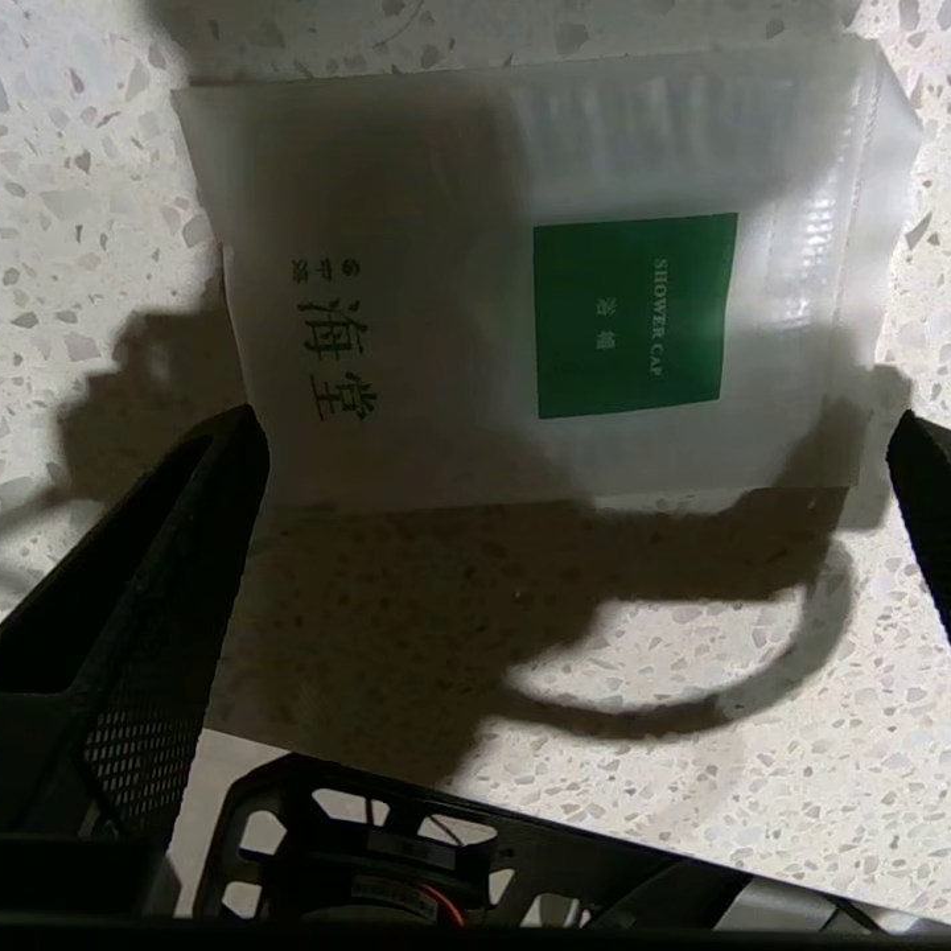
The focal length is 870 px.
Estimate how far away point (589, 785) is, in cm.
18.5
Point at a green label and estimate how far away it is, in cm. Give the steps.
Pixel: (630, 275)
Edges: (535, 323), (724, 310)
Span in pixels = √((724 - 535)² + (323 - 310)²) = 189 px
True span ≈ 2.9 cm
Distance from the camera = focal length · true span / span in pixels = 870 · 2.9 / 189 = 13.3 cm
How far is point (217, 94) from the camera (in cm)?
11.8
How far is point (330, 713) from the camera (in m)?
0.173
